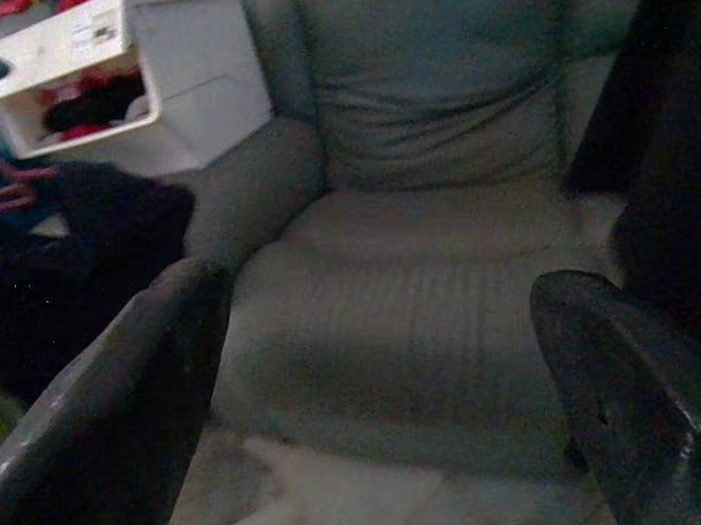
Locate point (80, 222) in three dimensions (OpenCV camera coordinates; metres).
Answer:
(-0.251, -0.038, 0.430)

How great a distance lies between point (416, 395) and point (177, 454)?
571mm

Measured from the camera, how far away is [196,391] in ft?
0.254

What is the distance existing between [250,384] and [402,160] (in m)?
0.512

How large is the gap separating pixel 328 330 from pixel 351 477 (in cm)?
40.6

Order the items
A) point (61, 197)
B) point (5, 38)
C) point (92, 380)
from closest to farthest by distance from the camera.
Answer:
point (92, 380)
point (61, 197)
point (5, 38)

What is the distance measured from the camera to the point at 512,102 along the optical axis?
898 mm

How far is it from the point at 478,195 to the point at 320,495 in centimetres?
62.9

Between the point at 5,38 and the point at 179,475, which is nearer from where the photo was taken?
the point at 179,475

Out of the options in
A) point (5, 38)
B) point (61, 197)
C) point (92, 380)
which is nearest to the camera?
point (92, 380)

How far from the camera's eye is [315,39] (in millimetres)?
963

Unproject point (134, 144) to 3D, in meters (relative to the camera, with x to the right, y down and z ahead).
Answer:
(-0.383, -0.209, 0.820)

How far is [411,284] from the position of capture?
2.119ft

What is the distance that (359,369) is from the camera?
622mm

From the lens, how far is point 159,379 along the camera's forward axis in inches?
2.56

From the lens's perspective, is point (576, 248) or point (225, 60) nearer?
point (576, 248)

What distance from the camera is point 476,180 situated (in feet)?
2.968

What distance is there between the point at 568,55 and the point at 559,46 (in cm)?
2.6

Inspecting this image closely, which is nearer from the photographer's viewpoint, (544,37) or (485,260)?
(485,260)

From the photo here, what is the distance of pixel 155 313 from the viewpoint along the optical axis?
2.69 inches

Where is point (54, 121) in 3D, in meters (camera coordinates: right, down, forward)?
(-0.543, -0.259, 0.846)

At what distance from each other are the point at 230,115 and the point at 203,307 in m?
0.902

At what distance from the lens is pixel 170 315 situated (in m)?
0.069
